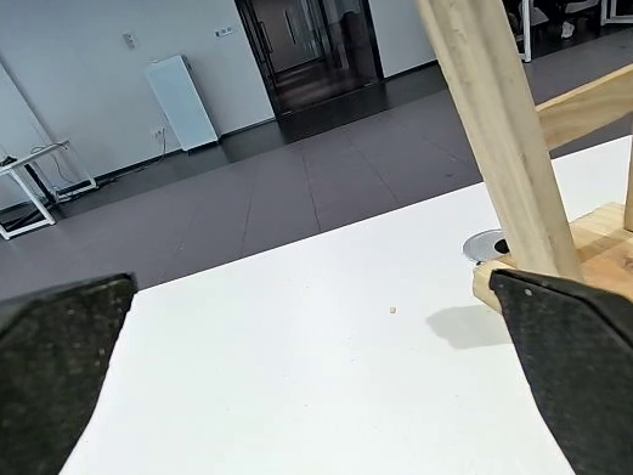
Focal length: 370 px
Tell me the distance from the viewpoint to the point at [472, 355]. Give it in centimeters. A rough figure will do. 25 cm
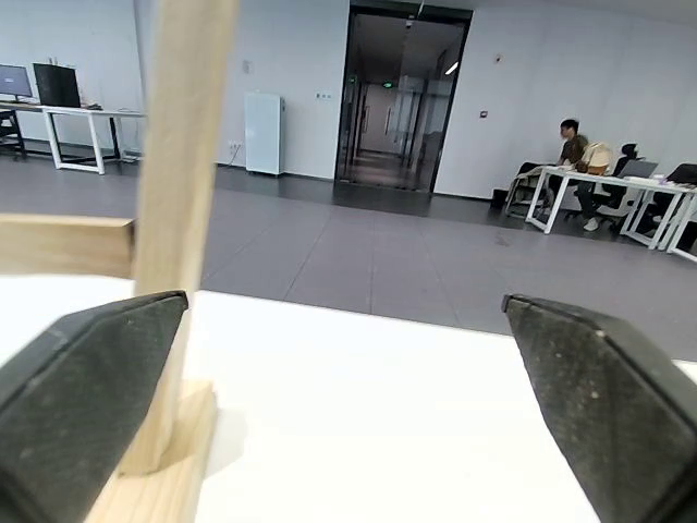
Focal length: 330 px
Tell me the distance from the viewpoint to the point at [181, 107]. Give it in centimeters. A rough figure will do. 13 cm
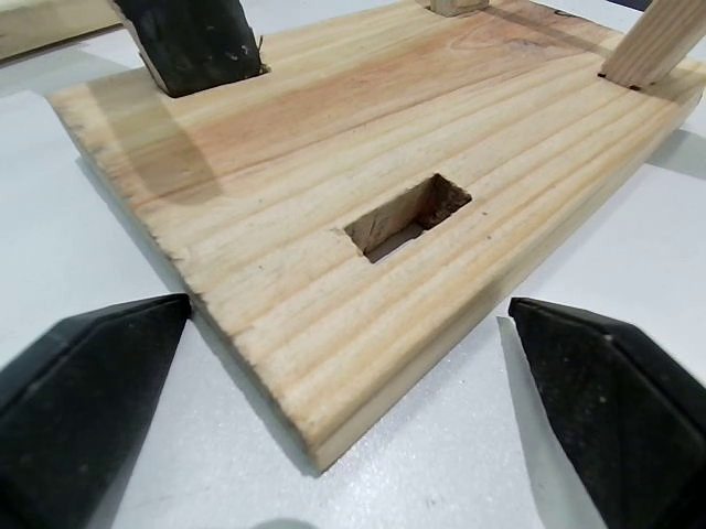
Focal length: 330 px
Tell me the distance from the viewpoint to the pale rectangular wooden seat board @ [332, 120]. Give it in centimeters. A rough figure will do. 11 cm
